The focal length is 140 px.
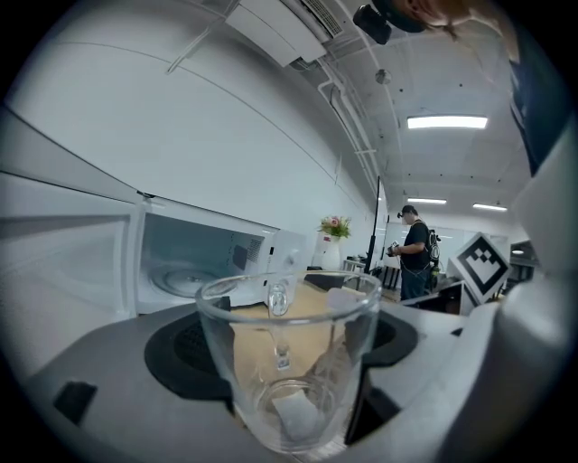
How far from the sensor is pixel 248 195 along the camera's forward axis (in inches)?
46.95

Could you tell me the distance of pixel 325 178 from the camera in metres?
2.108

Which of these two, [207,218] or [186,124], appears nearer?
[207,218]

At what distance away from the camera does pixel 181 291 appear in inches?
10.73

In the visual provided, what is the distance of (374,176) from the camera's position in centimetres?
281.5

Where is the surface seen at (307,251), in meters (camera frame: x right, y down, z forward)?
(0.275, 0.298, 1.939)

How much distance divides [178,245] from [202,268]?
5.00 inches

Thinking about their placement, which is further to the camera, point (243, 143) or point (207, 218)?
point (243, 143)

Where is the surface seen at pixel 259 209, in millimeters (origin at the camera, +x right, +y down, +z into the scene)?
(-280, -213, 1295)

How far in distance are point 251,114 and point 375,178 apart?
3.051 m

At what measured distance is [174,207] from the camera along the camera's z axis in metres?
0.215

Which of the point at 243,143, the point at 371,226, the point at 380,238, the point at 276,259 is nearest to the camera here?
the point at 276,259

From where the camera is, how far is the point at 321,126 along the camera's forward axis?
6.363 ft

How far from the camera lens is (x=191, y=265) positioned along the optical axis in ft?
1.477

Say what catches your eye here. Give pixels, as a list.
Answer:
- cup [289,357]

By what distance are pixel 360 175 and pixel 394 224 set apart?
2.633 meters

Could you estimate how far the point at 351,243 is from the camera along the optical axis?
3.201 m

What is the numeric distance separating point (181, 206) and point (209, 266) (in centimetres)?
35.2
